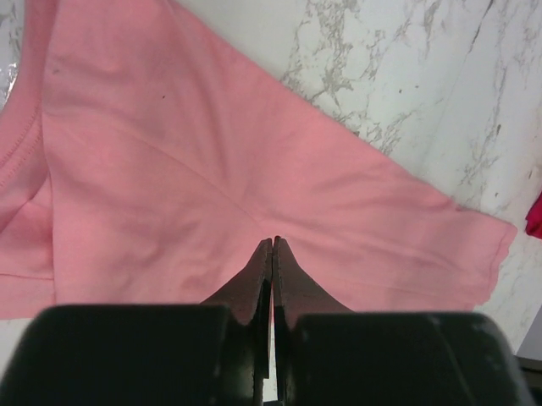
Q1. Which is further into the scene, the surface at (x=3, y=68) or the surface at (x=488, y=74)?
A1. The surface at (x=488, y=74) is deeper.

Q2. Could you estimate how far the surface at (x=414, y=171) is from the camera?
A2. The camera is 0.363 m from the surface at (x=414, y=171).

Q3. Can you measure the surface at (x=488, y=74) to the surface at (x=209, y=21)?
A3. I get 0.324 m.

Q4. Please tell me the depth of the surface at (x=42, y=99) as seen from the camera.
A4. Looks like 0.194 m.

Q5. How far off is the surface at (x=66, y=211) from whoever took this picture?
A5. About 0.218 m.

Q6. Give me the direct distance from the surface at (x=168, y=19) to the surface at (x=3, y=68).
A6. Around 0.098 m.

